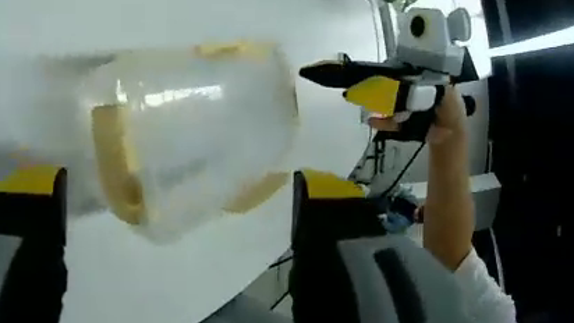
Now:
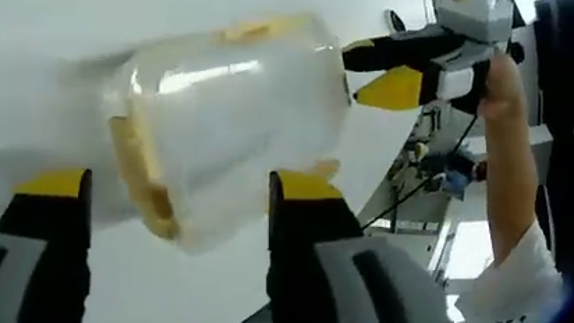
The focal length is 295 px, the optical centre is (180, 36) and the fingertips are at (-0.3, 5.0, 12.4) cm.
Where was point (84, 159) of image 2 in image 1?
[60, 156]
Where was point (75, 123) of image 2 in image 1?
[54, 120]
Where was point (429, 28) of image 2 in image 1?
[388, 62]
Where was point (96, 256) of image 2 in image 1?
[70, 253]
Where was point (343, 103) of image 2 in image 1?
[296, 120]
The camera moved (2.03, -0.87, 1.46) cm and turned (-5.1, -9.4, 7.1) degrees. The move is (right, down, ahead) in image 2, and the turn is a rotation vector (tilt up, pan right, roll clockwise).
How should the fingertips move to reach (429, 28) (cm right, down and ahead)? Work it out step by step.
Same point in image 1: (388, 62)
Lens distortion: too large to triangulate
Depth by eye ~ 21.2 cm
Right of the camera ~ 24.6 cm
Down from the camera ~ -0.8 cm
From the fingertips = (right, down, depth) - fingertips = (24.6, -0.8, 21.2) - (-0.3, 5.0, 12.4) = (24.9, -5.8, 8.8) cm
Between the fingers? no
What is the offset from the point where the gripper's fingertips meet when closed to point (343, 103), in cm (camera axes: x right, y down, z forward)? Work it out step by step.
Same point in image 1: (296, 120)
Lens distortion: too large to triangulate
Depth by eye ~ 21.3 cm
Right of the camera ~ 13.5 cm
Down from the camera ~ 5.6 cm
From the fingertips = (right, down, depth) - fingertips = (13.5, 5.6, 21.3) - (-0.3, 5.0, 12.4) = (13.8, 0.6, 8.9) cm
Between the fingers? no
